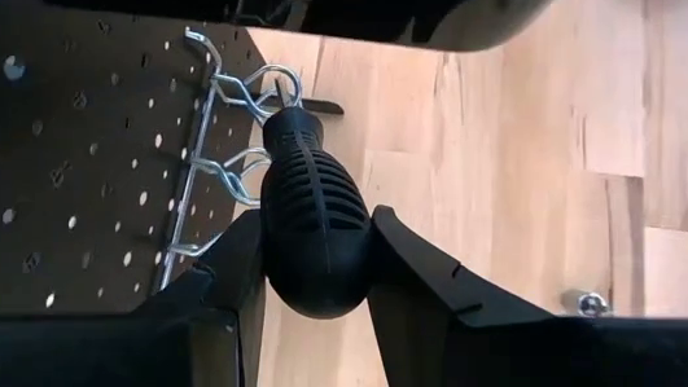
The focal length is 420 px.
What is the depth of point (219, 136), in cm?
23.7
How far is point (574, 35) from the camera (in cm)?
29.0
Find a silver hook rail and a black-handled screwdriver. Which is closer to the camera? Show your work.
Silver hook rail: pixel (213, 167), depth ≈ 22.5 cm
Black-handled screwdriver: pixel (312, 221), depth ≈ 9.2 cm
Comparison: 9.2 < 22.5
Closer to the camera: black-handled screwdriver
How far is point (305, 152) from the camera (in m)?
0.119
